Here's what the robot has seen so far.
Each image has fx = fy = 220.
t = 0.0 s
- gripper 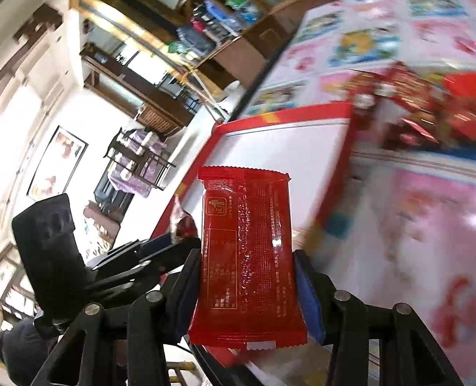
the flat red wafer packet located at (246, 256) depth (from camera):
4.2 inches
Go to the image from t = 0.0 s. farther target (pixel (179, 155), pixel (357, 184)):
pixel (179, 155)
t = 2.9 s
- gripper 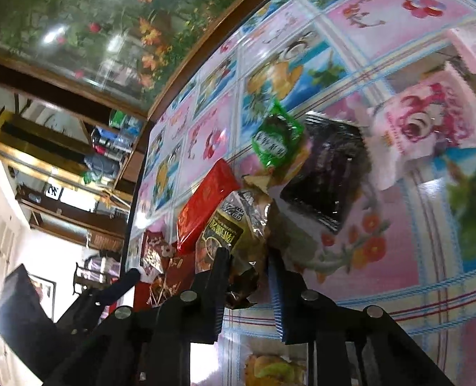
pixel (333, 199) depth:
4.4 inches
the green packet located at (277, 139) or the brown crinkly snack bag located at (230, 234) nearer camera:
the brown crinkly snack bag
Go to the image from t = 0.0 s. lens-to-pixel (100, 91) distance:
146.5 inches
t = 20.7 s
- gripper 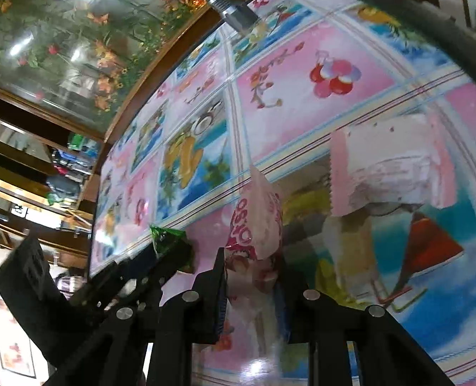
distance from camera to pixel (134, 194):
13.4 inches
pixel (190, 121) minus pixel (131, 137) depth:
-8.7 inches
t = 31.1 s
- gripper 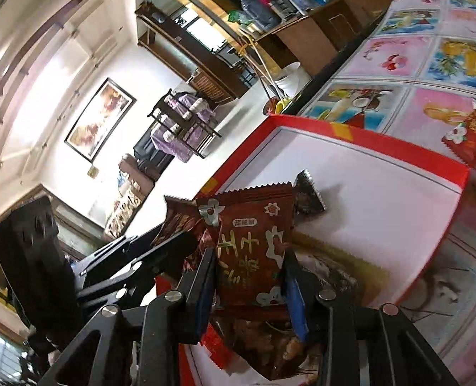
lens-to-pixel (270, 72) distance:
71.4 inches
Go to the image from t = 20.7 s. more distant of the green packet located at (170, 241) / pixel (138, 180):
pixel (138, 180)
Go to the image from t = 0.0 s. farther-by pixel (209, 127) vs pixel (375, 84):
104.8 inches
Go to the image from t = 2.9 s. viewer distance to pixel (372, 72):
4.6 inches
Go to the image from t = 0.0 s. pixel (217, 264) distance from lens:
4.2 inches
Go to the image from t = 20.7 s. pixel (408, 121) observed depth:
3.1 inches
